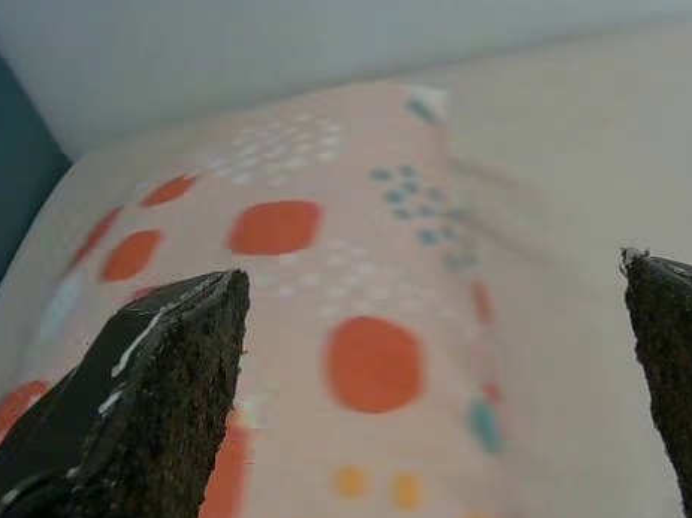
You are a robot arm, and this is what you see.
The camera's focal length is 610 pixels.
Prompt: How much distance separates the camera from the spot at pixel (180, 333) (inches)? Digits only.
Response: 3.1

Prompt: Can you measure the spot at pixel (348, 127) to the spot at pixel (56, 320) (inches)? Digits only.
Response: 10.1

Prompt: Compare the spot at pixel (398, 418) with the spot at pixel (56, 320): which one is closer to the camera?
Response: spot at pixel (398, 418)

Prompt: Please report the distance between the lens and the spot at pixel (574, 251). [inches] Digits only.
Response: 22.0

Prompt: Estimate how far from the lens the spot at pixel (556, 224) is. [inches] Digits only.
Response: 23.2

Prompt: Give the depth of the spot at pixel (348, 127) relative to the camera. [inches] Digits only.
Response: 19.8

